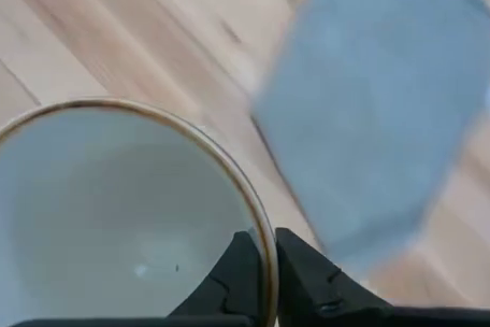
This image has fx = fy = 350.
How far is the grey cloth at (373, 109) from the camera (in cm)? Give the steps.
Actual span ≈ 15.3 cm
Edge pixels: (278, 60), (456, 153)
Apparent span = √((456 - 278)² + (153 - 60)²) = 201 px
Depth = focal length · actual span / apparent span = 350 · 15.3 / 201 = 26.6 cm
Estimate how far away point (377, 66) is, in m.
0.27
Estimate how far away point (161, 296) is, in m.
0.12
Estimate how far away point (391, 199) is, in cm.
25.7
